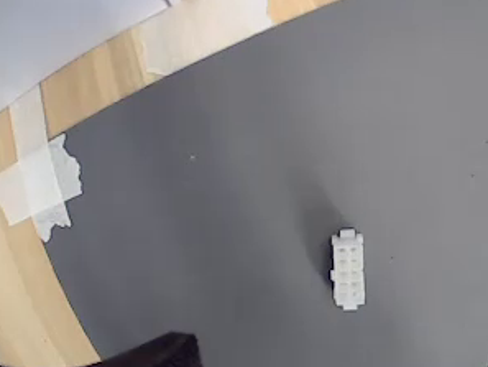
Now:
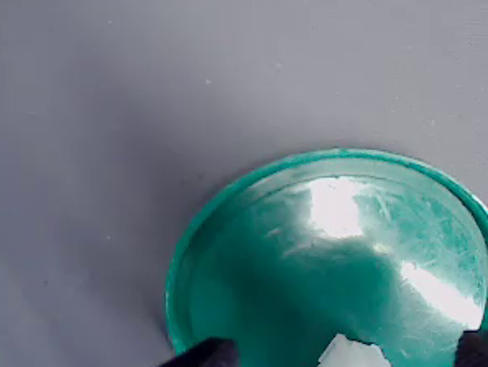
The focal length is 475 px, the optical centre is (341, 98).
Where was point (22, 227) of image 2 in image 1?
[485, 101]
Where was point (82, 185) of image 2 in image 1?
out of view
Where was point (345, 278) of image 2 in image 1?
out of view
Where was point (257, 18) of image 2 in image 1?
out of view
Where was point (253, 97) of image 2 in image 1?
out of view
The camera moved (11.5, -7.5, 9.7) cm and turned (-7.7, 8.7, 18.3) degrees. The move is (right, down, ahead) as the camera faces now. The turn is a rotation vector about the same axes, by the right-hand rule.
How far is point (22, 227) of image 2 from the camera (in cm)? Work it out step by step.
In image 1: (485, 101)
Lens distortion: too large to triangulate
Depth ≈ 9.1 cm
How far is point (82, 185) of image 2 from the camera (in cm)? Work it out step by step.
In image 1: out of view, so can't triangulate
Depth ≈ 9.5 cm
